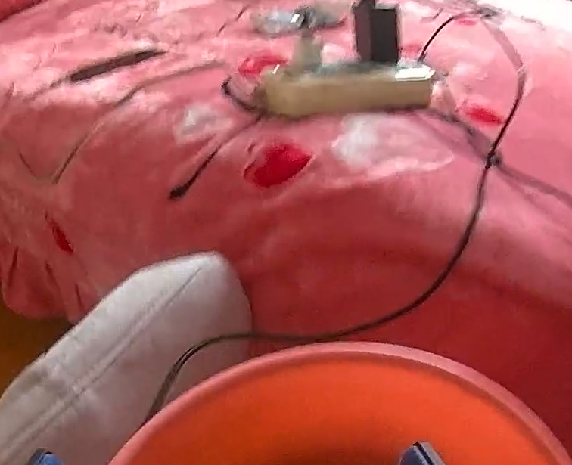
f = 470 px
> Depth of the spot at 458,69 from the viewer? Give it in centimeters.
53.7cm
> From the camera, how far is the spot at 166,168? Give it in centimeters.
38.8cm
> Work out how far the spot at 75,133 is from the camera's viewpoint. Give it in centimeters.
45.6cm
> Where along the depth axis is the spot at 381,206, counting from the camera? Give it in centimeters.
30.4cm
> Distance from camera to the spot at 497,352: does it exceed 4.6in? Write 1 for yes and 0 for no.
1
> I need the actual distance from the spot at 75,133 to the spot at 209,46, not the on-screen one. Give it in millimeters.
258mm
